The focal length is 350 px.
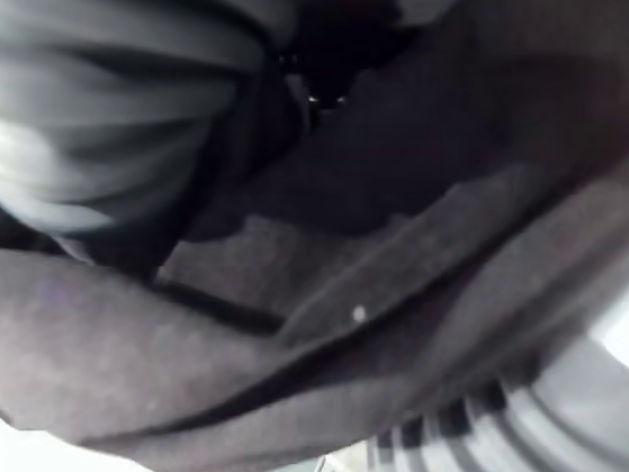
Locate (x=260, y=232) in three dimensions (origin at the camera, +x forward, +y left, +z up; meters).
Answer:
(0.069, 0.011, 0.001)

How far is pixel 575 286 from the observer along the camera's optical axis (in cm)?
7.8

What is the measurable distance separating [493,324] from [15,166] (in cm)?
10.1

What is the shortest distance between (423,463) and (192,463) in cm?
5.5

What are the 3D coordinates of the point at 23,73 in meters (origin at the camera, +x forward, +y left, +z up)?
(0.056, 0.048, 0.027)

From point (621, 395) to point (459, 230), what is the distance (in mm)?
43

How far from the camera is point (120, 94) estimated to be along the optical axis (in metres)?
0.06

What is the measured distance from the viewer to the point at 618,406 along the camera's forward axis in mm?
70

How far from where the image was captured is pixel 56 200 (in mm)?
60

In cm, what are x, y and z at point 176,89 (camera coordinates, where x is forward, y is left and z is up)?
(6.7, 2.6, 2.8)

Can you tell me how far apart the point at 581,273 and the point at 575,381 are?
2.3cm

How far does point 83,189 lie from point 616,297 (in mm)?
111

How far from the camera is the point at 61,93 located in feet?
0.20

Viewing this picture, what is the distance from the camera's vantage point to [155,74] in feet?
0.21

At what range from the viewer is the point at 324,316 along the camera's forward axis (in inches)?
2.66

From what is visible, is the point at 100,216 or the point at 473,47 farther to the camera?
the point at 473,47

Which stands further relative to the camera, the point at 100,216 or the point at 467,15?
the point at 467,15

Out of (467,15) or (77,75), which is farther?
(467,15)

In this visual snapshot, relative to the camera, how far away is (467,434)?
0.271 ft

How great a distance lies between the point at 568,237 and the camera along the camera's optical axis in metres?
0.09

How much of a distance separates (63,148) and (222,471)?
2.76 inches
